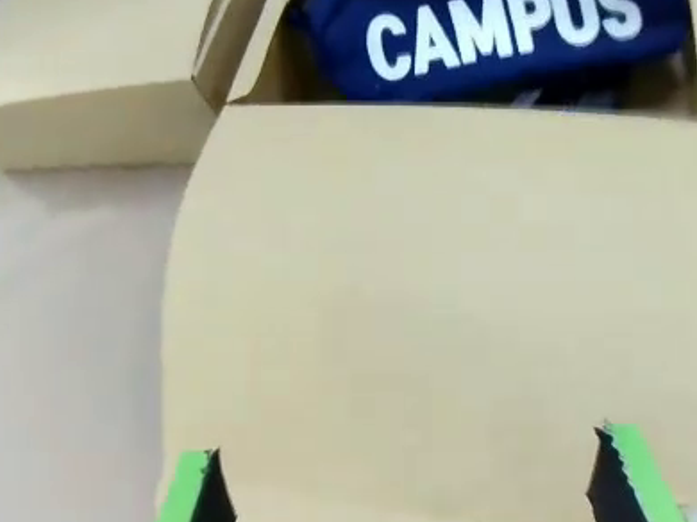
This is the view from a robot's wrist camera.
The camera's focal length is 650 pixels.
Relative to the camera, the point at 540,267 sits at a depth of 24.3 centimetres.
From where the picture was taken, the navy pencil case at 497,11 is about 33.1 centimetres away.
In camera coordinates, the point at 313,399 has a depth of 25.5 centimetres.
